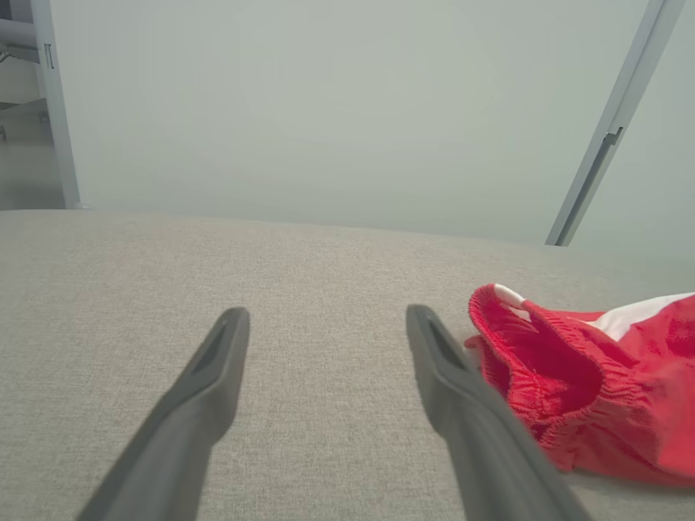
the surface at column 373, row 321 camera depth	30.6 cm
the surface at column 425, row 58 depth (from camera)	69.2 cm
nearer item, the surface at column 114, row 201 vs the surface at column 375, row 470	the surface at column 375, row 470
